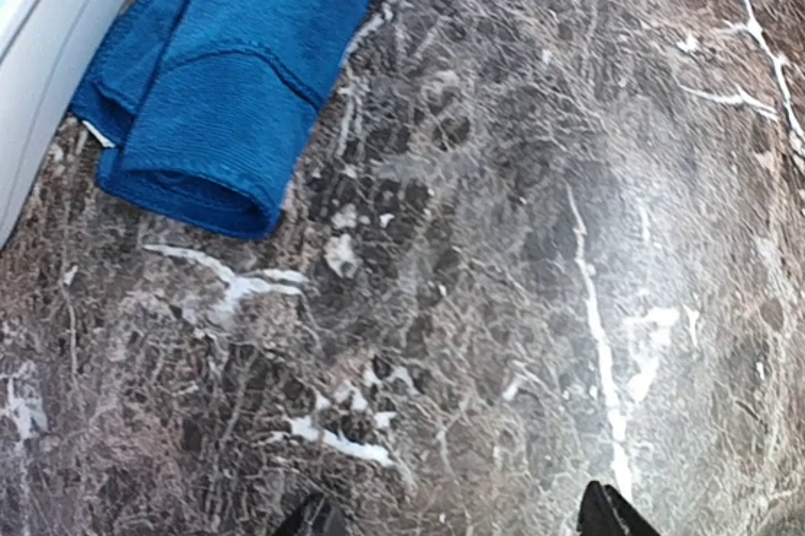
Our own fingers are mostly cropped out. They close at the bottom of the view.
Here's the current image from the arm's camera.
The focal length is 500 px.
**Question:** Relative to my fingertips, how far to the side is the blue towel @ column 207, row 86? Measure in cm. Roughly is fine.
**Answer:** 8 left

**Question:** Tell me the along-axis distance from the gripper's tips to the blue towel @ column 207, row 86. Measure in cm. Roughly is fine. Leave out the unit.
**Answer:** 9

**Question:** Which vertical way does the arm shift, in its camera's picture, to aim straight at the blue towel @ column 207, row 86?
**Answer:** up

